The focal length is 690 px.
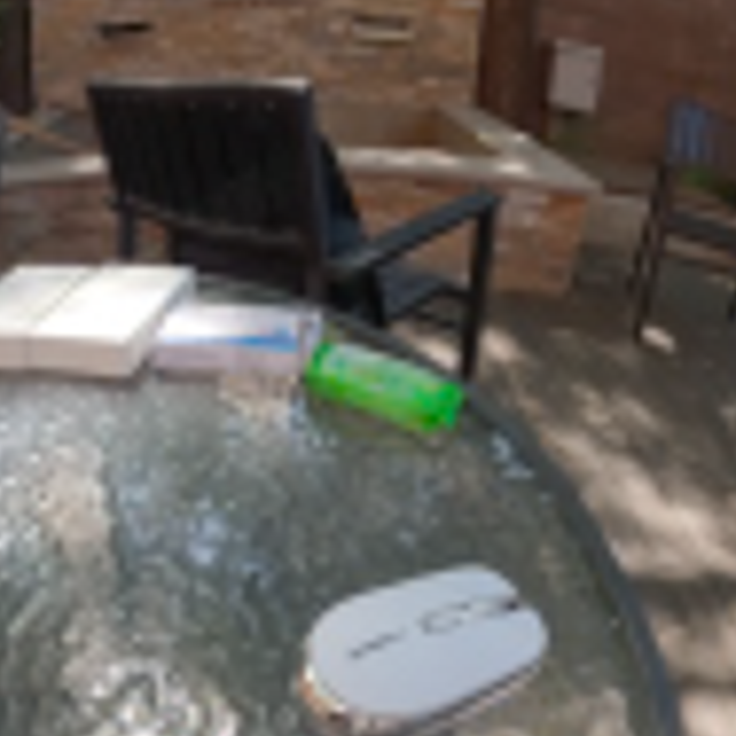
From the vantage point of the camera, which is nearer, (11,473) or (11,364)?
(11,473)

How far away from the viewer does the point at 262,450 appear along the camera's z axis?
365 mm

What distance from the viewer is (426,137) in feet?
12.643

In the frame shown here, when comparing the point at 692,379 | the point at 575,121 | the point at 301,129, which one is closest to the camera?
the point at 301,129

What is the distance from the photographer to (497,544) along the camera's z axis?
317 mm

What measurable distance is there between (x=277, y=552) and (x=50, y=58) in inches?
164.03

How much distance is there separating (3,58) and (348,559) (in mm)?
4048

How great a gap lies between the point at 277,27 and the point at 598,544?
12.836 ft

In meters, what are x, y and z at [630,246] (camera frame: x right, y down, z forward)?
(1.245, -0.626, 3.103)

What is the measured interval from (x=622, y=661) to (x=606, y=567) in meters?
0.056

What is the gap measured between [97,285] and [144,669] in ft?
1.058

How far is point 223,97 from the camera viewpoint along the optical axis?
0.838 m

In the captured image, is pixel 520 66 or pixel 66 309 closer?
pixel 66 309

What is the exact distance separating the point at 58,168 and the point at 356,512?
2288 millimetres

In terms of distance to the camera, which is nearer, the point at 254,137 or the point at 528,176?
the point at 254,137

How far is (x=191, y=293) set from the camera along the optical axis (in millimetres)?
500

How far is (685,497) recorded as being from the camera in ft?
5.039

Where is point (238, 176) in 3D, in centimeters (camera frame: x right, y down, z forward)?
(-17.5, -27.3, 92.2)

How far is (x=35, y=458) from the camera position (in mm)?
346

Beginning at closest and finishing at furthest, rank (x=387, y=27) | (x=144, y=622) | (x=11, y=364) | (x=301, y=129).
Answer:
1. (x=144, y=622)
2. (x=11, y=364)
3. (x=301, y=129)
4. (x=387, y=27)

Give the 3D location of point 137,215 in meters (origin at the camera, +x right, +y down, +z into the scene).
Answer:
(-0.414, -0.293, 1.187)

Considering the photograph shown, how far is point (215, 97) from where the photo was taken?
0.847 meters

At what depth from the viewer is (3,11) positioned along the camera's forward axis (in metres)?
3.057
